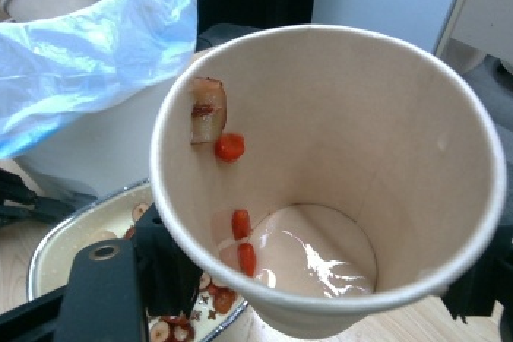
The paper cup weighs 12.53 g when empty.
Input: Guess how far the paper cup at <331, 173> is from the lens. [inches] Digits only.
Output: 6.1
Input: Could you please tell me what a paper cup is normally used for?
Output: It is normally used for holding drinks.
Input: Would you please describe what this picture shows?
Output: A close view from above looks into a large paper cup with a few orange-red pieces and a brownish piece of food inside, with black gripper parts around it, a bowl of food pieces below and a blue plastic bag behind.
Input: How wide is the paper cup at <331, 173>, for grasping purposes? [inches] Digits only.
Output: 2.8
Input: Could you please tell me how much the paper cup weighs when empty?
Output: 12.53 g
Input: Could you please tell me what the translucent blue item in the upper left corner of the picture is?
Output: A plastic bag
